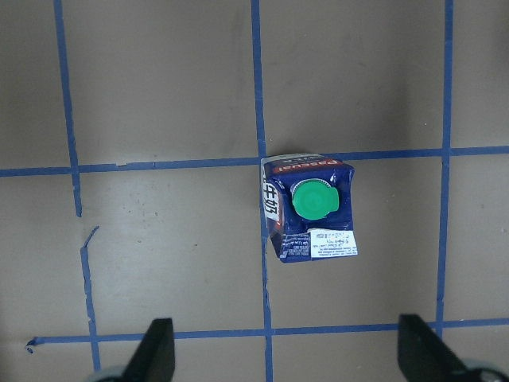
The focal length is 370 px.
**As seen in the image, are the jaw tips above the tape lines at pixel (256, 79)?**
No.

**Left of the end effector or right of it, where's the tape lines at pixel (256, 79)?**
The tape lines at pixel (256, 79) is positioned to the gripper's left.

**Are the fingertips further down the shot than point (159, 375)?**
No.

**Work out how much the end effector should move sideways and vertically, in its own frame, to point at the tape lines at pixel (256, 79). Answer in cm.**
Aligning the claw with the tape lines at pixel (256, 79) in the end effector's frame takes 1.3 cm to the left and 16.3 cm up.

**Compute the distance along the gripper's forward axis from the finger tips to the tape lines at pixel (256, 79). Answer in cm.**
To be level with the tape lines at pixel (256, 79), the gripper must still advance 32.6 cm.

